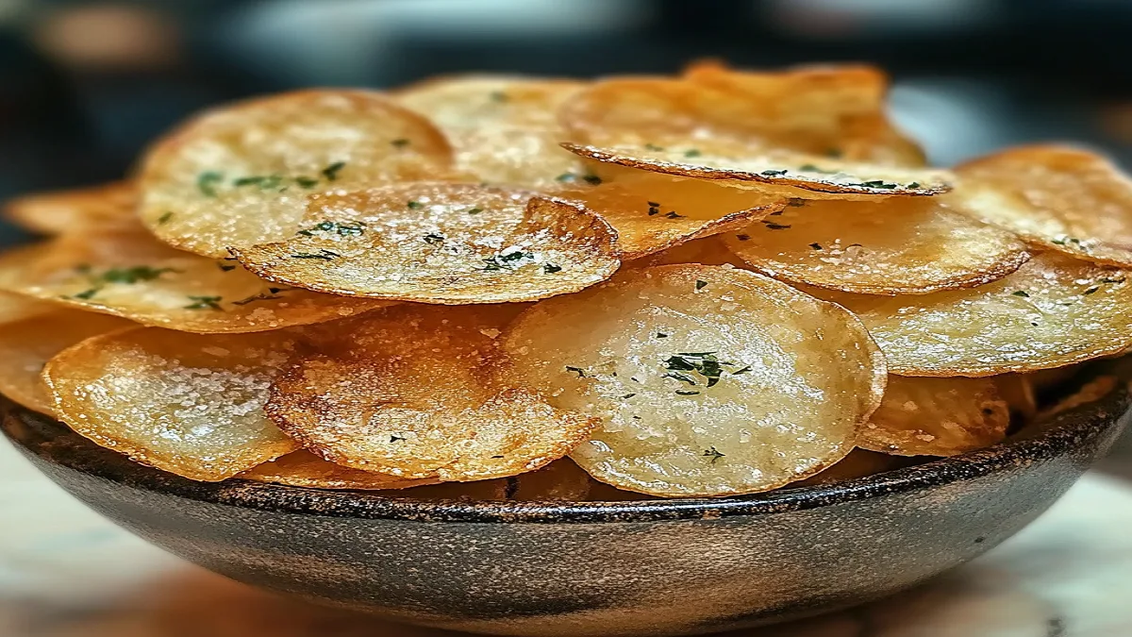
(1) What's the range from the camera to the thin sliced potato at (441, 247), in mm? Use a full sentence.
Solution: The z-distance from the camera to the thin sliced potato at (441, 247) is 241mm.
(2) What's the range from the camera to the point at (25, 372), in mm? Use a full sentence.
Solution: The z-distance from the camera to the point at (25, 372) is 256mm.
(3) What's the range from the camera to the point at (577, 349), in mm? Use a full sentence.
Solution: The z-distance from the camera to the point at (577, 349) is 231mm.
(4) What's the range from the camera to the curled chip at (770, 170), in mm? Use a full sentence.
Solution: The z-distance from the camera to the curled chip at (770, 170) is 245mm.
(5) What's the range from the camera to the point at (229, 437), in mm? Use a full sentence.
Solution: The z-distance from the camera to the point at (229, 437) is 230mm.
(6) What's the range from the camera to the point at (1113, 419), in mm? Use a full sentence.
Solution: The z-distance from the camera to the point at (1113, 419) is 244mm.
